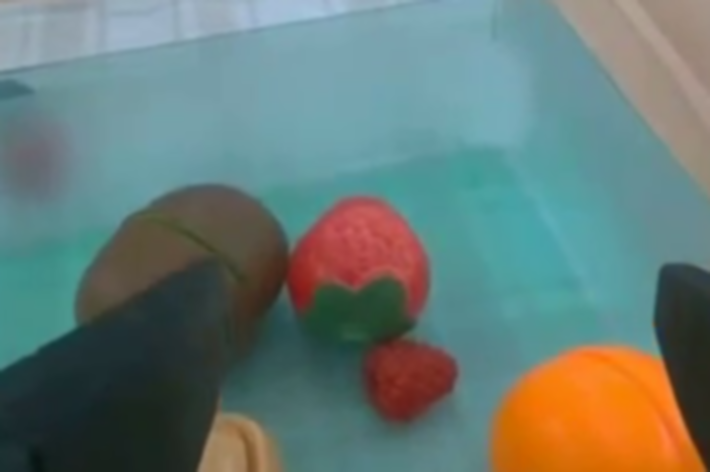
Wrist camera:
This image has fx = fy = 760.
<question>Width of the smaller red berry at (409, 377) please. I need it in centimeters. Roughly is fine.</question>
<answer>3 cm</answer>
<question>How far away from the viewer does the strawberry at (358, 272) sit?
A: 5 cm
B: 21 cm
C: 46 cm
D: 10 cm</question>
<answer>B</answer>
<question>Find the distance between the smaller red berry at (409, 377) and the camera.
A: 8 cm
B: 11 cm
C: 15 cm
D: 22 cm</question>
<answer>D</answer>
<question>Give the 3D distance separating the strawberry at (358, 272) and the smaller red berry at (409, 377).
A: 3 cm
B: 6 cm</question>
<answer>A</answer>
